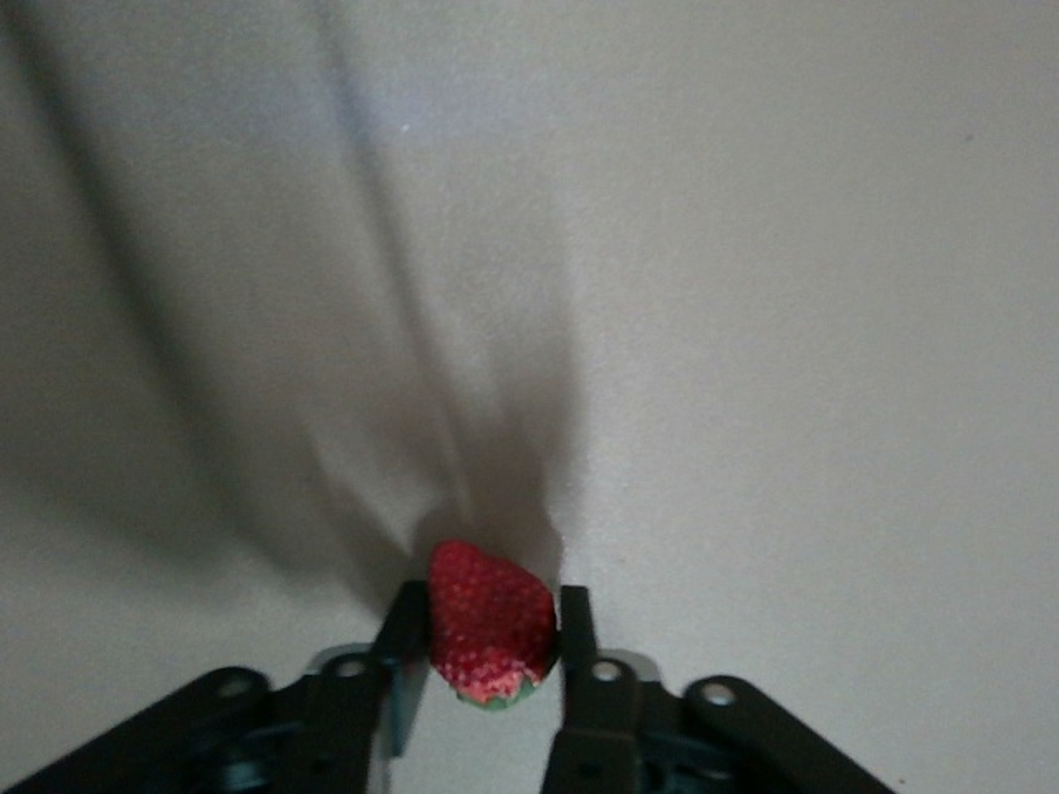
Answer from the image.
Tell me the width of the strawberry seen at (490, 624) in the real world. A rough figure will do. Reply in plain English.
About 3 centimetres, judging by the image.
